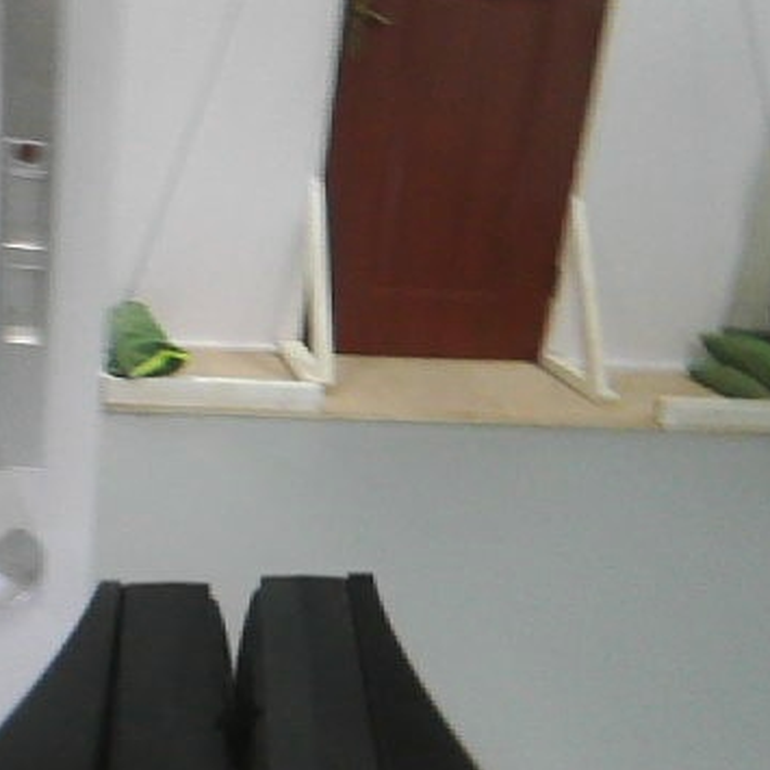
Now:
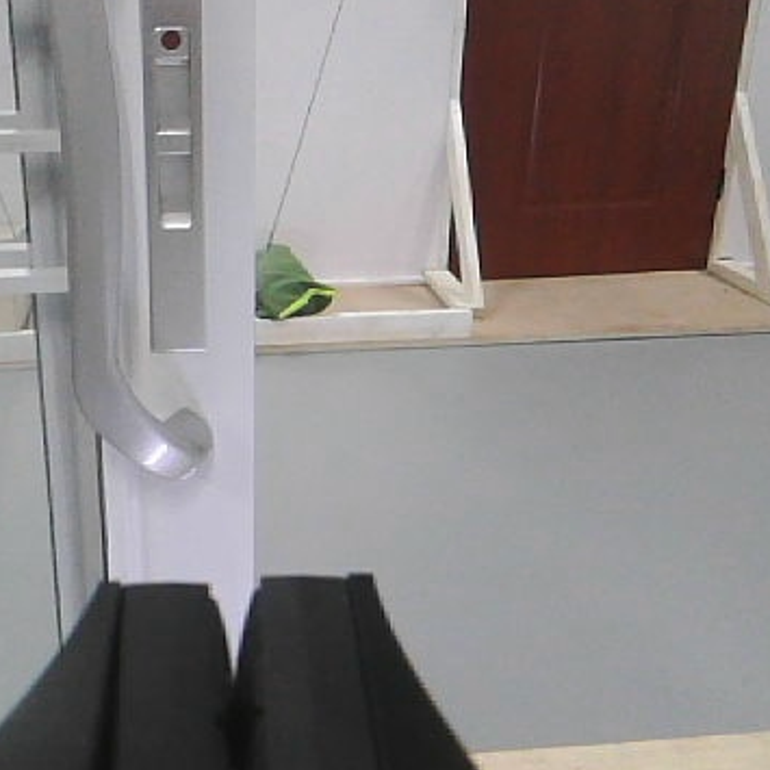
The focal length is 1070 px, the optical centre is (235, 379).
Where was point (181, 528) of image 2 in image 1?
[2, 652]
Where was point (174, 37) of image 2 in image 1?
[32, 151]
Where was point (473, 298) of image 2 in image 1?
[323, 372]
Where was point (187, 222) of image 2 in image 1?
[33, 337]
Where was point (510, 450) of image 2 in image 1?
[348, 528]
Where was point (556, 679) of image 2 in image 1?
out of view
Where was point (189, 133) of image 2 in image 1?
[42, 248]
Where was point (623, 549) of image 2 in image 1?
[449, 636]
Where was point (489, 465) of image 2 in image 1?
[327, 543]
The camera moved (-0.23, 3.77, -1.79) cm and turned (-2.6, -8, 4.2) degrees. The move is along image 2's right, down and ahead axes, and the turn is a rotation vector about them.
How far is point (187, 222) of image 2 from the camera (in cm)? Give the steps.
Match in image 1: (33, 337)
Lens distortion: small
With the camera's turn undone = (33, 337) rotated by (2.6, 8, -4.2) degrees = (180, 299)
Disparity in y = 299 − 222 = 77 px
Pixels from centre = 299 − 379 = -80 px
Depth = (focal length × move down − pixels from centre × move ahead) / disparity = (1070 × 3.77 − (-80) × (-1.79)) / 77 = (4033.9 − 143.2) / 77 = 3890.7 / 77 = 50.5 cm
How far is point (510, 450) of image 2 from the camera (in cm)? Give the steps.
Match in image 1: (348, 528)
Lens distortion: small
With the camera's turn undone = (348, 528) rotated by (2.6, 8, -4.2) degrees = (510, 468)
Disparity in y = 468 − 450 = 18 px
Pixels from centre = 468 − 379 = 89 px
Depth = (focal length × move down − pixels from centre × move ahead) / disparity = (1070 × 3.77 − 89 × (-1.79)) / 18 = (4033.9 − (-159.31)) / 18 = 4193.21 / 18 = 233.0 cm
